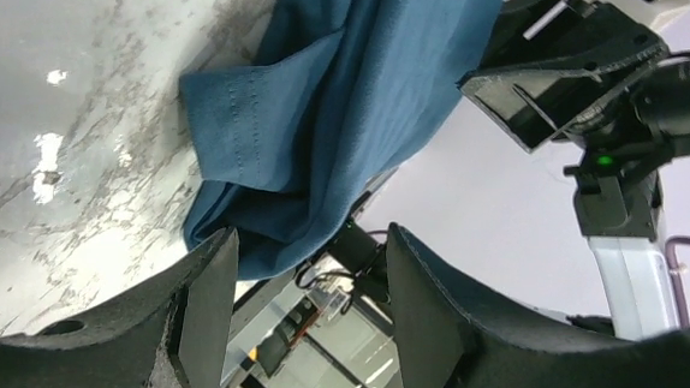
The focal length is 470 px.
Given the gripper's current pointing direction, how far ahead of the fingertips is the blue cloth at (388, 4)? Around 4.4 centimetres to go.
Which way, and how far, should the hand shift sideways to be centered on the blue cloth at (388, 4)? I'd say 2.3 centimetres right.
